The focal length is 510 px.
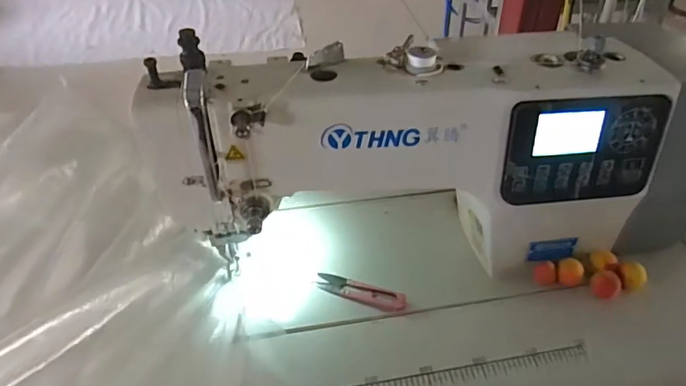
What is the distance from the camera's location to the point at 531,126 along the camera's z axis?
41.6 centimetres

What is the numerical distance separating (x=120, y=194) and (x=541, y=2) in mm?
854

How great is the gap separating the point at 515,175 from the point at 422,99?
0.112m

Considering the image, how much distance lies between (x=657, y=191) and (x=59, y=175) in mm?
672

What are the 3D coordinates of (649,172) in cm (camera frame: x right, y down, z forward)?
(28.5, -1.9, 44.6)

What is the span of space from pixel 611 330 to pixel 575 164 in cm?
20.7

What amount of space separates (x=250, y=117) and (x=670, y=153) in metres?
0.454

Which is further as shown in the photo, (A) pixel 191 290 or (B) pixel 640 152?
(A) pixel 191 290

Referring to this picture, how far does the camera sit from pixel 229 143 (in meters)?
0.414

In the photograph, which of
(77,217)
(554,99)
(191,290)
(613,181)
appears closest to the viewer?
(554,99)

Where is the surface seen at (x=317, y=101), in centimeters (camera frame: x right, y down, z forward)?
(-2.0, -7.3, 40.3)

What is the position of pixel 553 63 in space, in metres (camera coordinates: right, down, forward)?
(0.190, -0.117, 0.437)

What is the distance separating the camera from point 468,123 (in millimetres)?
417

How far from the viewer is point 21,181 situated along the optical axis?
566 mm

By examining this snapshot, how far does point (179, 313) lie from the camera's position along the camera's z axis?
479mm

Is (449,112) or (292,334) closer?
(449,112)

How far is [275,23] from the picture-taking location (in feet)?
8.805

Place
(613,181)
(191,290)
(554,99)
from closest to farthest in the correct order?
(554,99), (613,181), (191,290)

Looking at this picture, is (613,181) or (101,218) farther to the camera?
(101,218)

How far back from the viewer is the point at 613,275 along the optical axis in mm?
494

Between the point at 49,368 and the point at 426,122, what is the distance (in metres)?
0.343

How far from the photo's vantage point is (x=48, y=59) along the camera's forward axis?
250.5 cm

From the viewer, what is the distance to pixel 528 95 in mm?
407
